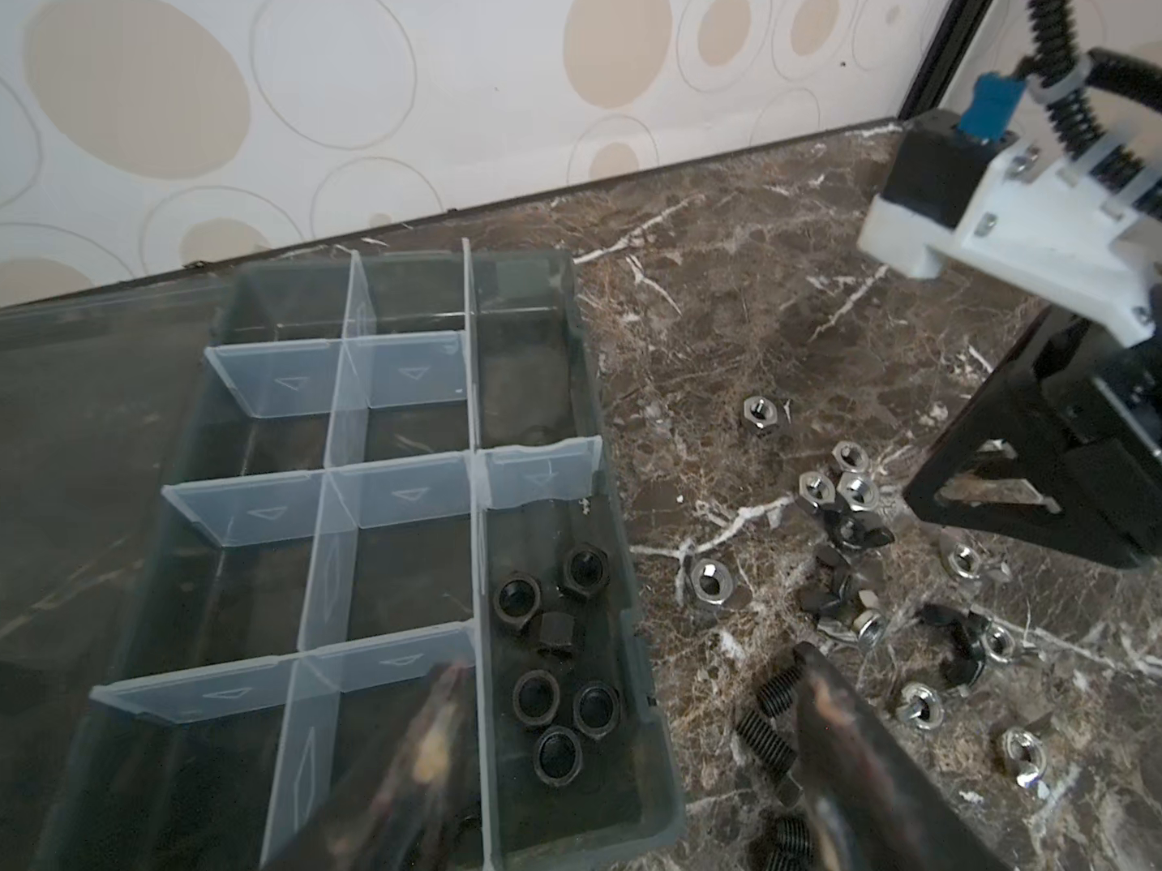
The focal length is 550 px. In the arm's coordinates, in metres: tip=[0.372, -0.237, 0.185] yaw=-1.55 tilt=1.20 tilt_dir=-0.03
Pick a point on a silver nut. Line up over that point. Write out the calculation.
Silver nut: pixel (758, 411)
Spot straight below the gripper: (585, 813)
Offset right in the image ≈ 0.102 m
Offset up in the image ≈ 0.198 m
Image right, in the arm's axes = (cos(yaw), sin(yaw)) = (cos(-1.55), sin(-1.55)) = (0.021, -1.000)
Image up, in the arm's axes = (-sin(yaw), cos(yaw)) = (1.000, 0.021)
Move = offset right × image right + offset up × image up = 0.102 × (0.021, -1.000) + 0.198 × (1.000, 0.021) = (0.200, -0.098) m
New position = tip + move = (0.372, -0.237) + (0.200, -0.098) = (0.572, -0.335) m
Length of the move = √(0.200² + (-0.098)²) = 0.223 m
Lined up already (within 0.02 m)? 0.223 ≥ 0.02, so no
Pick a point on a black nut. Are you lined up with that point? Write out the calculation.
Black nut: pixel (520, 597)
Spot straight below the gripper: (585, 813)
Offset right in the image ≈ -0.036 m
Offset up in the image ≈ 0.079 m
Image right, in the arm's axes = (cos(yaw), sin(yaw)) = (cos(-1.55), sin(-1.55)) = (0.021, -1.000)
Image up, in the arm's axes = (-sin(yaw), cos(yaw)) = (1.000, 0.021)
Move = offset right × image right + offset up × image up = -0.036 × (0.021, -1.000) + 0.079 × (1.000, 0.021) = (0.078, 0.038) m
New position = tip + move = (0.372, -0.237) + (0.078, 0.038) = (0.450, -0.199) m
Length of the move = √(0.078² + 0.038²) = 0.087 m
Lined up (within 0.02 m)? 0.087 ≥ 0.02, so no
